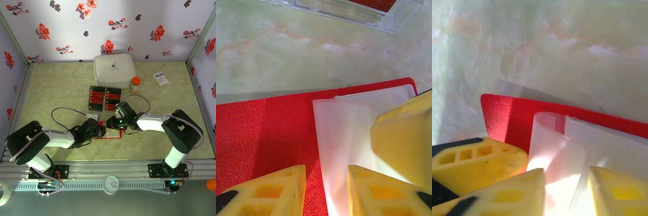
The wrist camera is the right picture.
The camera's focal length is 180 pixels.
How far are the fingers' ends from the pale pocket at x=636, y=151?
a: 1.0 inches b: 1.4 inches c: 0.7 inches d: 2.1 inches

b

